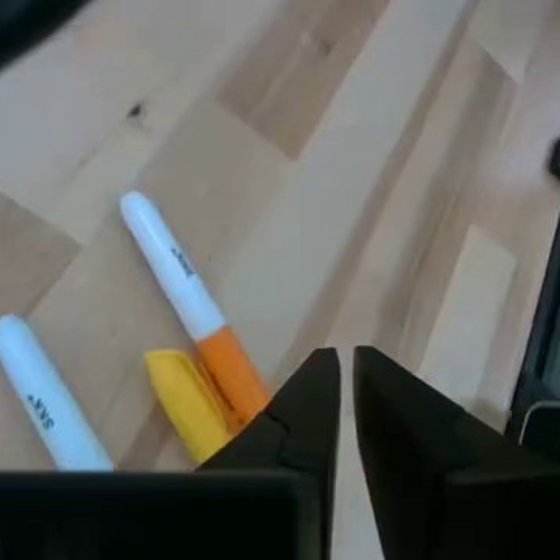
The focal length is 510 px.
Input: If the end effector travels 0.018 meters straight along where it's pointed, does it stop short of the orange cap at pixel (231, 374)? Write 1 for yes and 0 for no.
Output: 1
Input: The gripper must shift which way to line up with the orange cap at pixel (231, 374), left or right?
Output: Left.
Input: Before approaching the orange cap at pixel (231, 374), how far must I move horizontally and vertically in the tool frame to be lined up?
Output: 0.033 meters left, 0.024 meters down.
